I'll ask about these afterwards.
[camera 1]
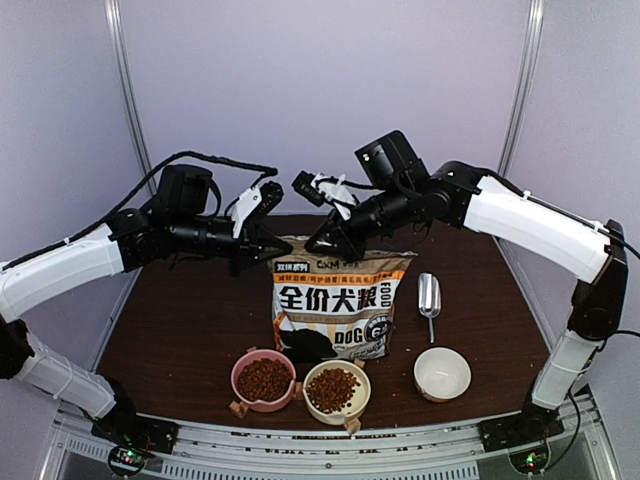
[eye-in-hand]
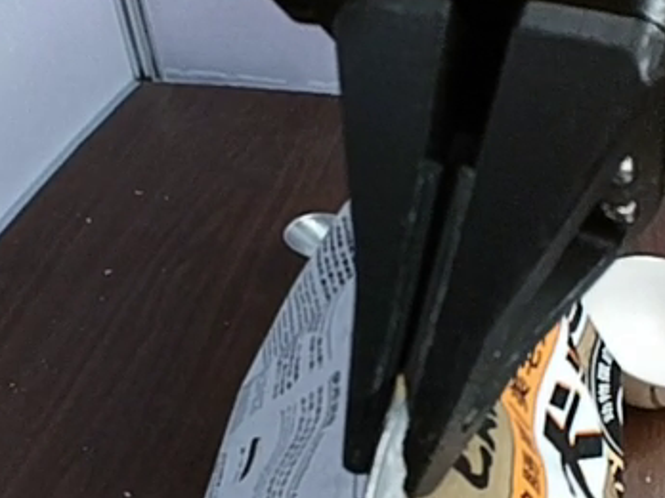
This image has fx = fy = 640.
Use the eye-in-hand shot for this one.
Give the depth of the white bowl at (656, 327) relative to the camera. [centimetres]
43.9

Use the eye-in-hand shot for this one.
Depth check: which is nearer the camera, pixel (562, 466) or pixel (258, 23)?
pixel (562, 466)

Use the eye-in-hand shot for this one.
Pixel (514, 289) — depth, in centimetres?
8.4

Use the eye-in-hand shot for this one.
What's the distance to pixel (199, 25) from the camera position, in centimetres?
80.2

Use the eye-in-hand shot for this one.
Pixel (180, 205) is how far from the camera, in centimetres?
62.3

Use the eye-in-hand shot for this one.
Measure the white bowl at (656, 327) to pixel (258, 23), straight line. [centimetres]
58.4

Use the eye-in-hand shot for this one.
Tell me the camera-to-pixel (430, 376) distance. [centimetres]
9.1

